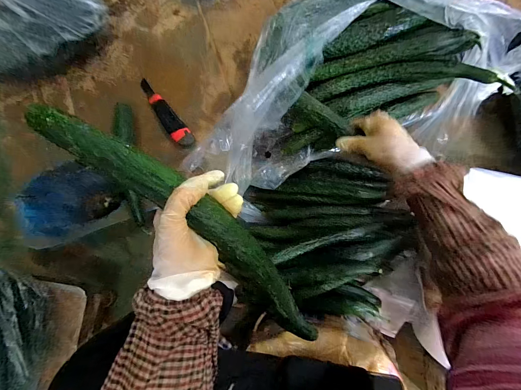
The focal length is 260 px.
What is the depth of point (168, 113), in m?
0.551
